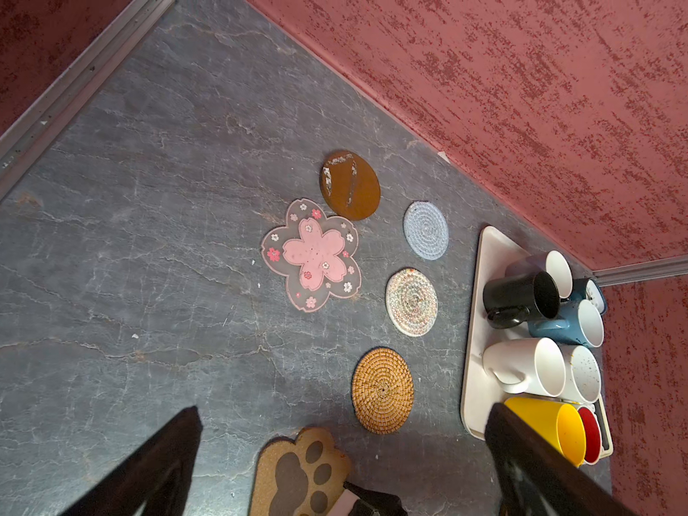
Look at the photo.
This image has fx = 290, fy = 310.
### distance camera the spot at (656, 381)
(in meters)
I'd estimate 0.69 meters.

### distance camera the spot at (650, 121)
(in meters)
I'd estimate 0.47 meters.

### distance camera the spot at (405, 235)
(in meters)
I'd estimate 0.52 meters.

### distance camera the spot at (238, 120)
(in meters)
I'd estimate 0.42 meters.

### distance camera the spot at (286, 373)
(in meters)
I'd estimate 0.37 meters.

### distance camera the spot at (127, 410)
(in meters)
I'd estimate 0.29 meters.

